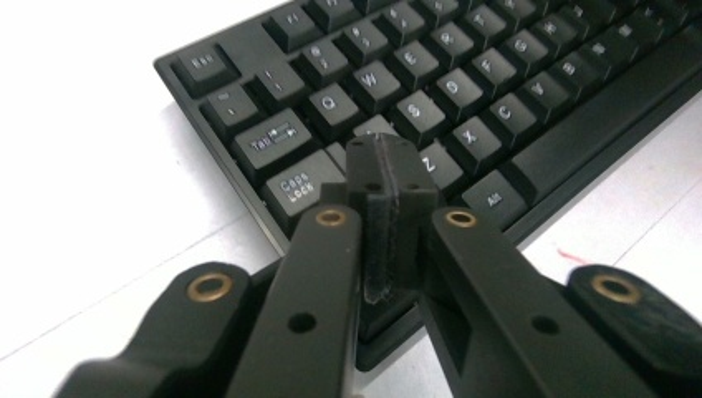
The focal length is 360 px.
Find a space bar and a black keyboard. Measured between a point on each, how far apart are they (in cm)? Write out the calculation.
Space bar: at (578, 136), depth ≈ 12.8 cm
Black keyboard: at (525, 87), depth ≈ 13.2 cm
Difference across the image ≈ 2.5 cm
Depth difference = 13.2 - 12.8 = 0.4 cm
Total distance = √(difference across the image² + depth difference²) = √(2.5² + 0.4²) = 2.5 cm
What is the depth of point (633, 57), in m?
0.147
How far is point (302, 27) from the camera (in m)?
0.135
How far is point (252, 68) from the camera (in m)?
0.129
